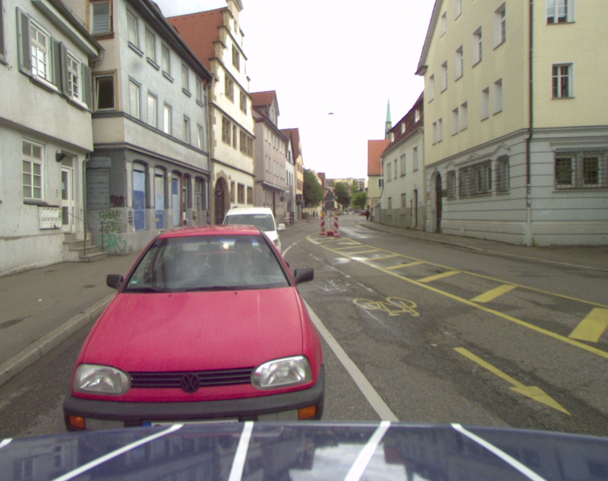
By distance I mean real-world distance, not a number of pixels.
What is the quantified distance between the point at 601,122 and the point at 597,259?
6223 millimetres

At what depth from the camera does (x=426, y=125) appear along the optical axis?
20.9 metres

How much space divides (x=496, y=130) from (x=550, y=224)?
4.30m

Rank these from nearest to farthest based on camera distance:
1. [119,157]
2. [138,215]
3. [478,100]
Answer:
[119,157]
[138,215]
[478,100]

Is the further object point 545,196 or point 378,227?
point 378,227

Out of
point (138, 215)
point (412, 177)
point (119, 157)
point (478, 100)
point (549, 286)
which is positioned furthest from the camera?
point (412, 177)

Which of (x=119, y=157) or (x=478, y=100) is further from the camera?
(x=478, y=100)

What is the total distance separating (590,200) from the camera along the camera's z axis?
59.7ft

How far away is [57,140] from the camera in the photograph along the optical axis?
10573 millimetres

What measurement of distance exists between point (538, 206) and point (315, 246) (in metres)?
9.56

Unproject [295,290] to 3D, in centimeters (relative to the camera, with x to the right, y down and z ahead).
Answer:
(-23, 93, 777)

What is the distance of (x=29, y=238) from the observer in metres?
9.62

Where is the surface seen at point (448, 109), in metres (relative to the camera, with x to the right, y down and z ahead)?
(6.15, -5.79, 18.55)

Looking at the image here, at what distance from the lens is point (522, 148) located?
17.9 meters

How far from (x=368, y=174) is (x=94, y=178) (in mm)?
23295

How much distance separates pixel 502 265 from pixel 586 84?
10547 mm

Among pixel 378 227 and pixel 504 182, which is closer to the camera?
pixel 504 182

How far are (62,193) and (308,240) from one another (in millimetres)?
10155

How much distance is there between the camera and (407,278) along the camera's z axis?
8994 millimetres

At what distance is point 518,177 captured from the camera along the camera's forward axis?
59.0 feet

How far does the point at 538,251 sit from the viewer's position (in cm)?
1365

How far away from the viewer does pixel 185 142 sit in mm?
20128

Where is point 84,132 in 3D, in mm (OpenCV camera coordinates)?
(-7264, -3529, 12194)
